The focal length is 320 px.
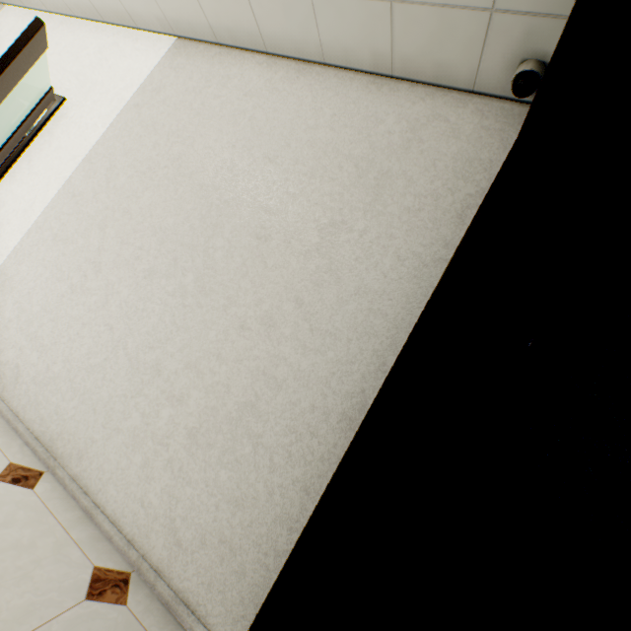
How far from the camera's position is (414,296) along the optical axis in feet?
5.04

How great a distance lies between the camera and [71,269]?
85.3 inches

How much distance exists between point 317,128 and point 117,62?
220 cm

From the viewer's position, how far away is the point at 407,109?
73.8 inches

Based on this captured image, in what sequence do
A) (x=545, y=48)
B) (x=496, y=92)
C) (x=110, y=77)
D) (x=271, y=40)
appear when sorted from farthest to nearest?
(x=110, y=77), (x=271, y=40), (x=496, y=92), (x=545, y=48)

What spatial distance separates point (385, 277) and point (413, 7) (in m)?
1.35

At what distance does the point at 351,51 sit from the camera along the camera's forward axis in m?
1.96

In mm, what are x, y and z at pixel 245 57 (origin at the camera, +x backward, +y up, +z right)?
(-2381, 1946, -532)

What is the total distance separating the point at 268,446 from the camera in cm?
150

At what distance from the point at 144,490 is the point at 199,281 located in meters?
1.13

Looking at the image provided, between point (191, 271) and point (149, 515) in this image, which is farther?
point (191, 271)

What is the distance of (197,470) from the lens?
5.07ft

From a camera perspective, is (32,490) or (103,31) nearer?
(32,490)

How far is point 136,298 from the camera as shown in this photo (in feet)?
6.41

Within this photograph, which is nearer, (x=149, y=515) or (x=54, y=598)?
(x=54, y=598)

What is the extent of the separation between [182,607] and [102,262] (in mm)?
1980

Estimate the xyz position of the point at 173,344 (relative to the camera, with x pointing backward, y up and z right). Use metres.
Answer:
(-1.79, -0.17, -0.81)

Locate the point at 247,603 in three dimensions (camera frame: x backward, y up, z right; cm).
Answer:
(-133, -121, -28)

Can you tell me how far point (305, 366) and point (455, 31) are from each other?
1828 mm

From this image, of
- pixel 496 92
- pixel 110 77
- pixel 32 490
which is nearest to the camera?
pixel 32 490

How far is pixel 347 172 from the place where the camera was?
6.06 ft

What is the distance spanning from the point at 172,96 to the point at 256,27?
82 cm

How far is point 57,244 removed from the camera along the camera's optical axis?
7.47 feet
